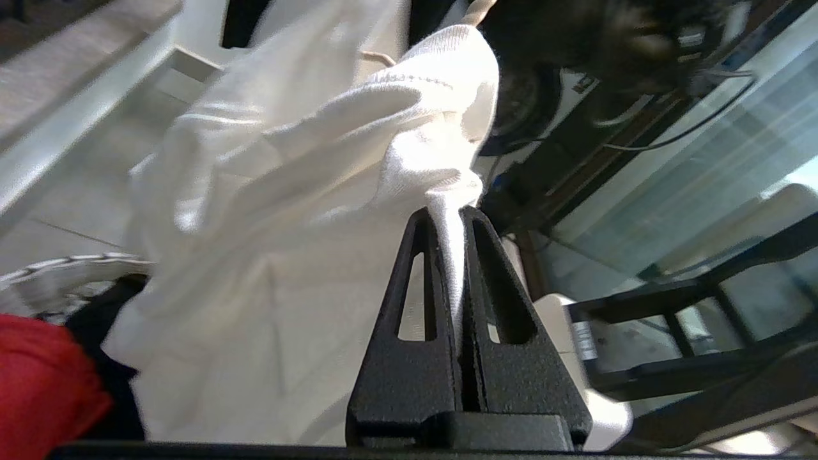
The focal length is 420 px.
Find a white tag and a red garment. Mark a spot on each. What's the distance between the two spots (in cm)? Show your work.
White tag: pixel (583, 339), depth ≈ 40.2 cm
Red garment: pixel (55, 400), depth ≈ 43.9 cm
Gap in the image plane ≈ 55.2 cm
Depth gap = 43.9 - 40.2 = 3.7 cm
Distance = sqrt(gap in the image plane^2 + depth gap^2) = sqrt(55.2^2 + 3.7^2) = 55.3 cm
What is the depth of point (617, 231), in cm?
158.8
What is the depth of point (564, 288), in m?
1.552
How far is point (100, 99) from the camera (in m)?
1.011
